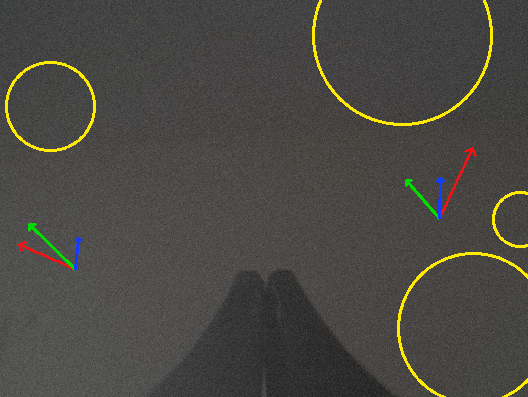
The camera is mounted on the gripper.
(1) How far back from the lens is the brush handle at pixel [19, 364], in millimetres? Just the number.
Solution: 367
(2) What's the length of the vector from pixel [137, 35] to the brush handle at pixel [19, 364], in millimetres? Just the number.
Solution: 394
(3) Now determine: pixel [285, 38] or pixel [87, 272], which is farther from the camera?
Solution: pixel [285, 38]
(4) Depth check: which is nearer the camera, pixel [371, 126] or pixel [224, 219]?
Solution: pixel [224, 219]
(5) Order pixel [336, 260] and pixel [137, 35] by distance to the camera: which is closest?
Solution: pixel [336, 260]
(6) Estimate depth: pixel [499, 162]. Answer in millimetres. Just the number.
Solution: 591
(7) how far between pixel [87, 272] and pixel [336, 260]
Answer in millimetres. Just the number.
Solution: 215
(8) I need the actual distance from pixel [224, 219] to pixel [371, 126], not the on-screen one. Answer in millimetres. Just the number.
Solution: 276
